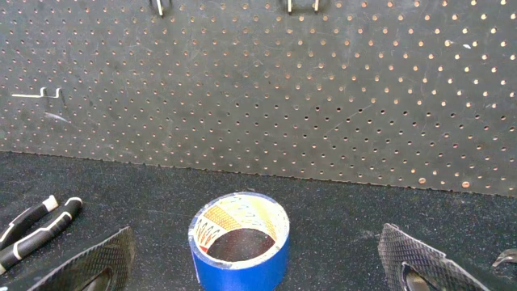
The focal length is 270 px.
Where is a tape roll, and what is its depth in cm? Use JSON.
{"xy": [239, 225], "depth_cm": 28.6}
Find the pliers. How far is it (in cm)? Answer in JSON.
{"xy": [17, 247], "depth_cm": 27.5}
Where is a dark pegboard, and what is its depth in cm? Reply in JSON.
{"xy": [356, 92], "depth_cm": 31.1}
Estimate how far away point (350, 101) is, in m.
0.317
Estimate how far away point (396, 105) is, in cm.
30.9
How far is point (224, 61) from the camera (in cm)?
32.7
